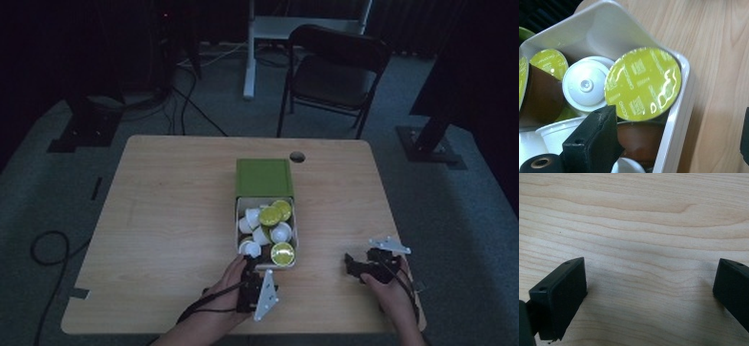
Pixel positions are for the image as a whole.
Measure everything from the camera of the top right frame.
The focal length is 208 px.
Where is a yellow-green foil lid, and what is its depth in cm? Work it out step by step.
Pixel: (643, 90)
Edges: (605, 82), (681, 87)
Span in pixels = √((681 - 605)² + (87 - 82)²) = 76 px
True span ≈ 5.3 cm
Depth = focal length · true span / span in pixels = 208 · 5.3 / 76 = 14.5 cm
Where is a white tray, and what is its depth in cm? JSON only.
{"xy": [683, 96], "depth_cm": 13.2}
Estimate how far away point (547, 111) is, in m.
0.145
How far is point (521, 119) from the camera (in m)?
0.133
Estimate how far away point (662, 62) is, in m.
0.138
